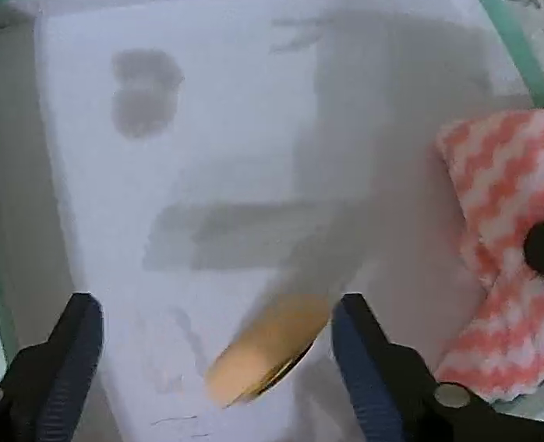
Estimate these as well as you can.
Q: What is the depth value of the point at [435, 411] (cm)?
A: 7.6
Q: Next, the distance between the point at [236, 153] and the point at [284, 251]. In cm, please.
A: 4.6
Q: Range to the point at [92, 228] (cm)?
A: 17.4
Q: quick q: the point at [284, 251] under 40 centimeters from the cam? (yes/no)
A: yes
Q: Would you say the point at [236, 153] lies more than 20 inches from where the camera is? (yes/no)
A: no
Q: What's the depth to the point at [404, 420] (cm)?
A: 7.6
